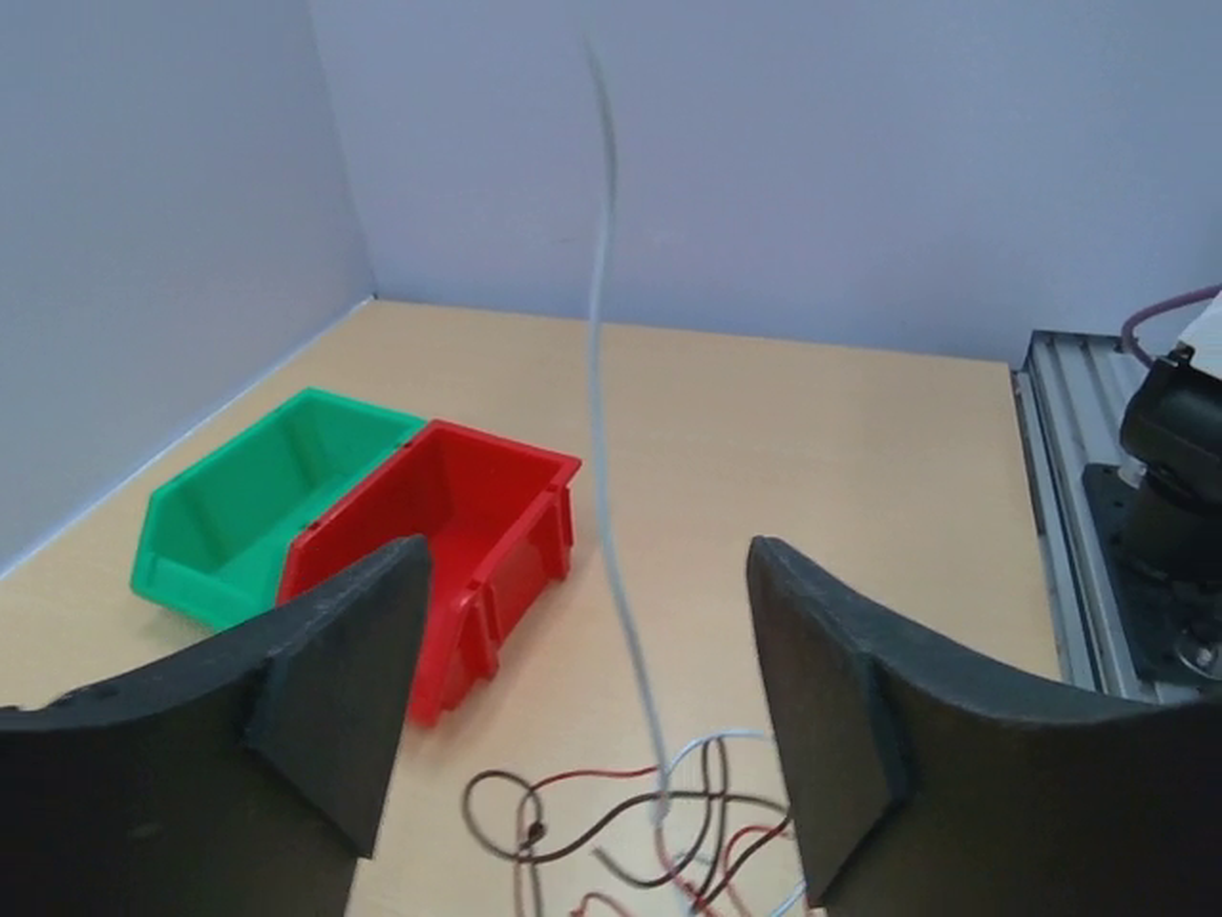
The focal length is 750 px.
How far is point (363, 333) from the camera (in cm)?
82.2
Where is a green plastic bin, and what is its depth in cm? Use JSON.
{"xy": [222, 524], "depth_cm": 51.4}
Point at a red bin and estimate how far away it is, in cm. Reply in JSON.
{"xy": [485, 495], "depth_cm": 52.6}
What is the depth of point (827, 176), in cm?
68.7
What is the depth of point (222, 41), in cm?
65.4
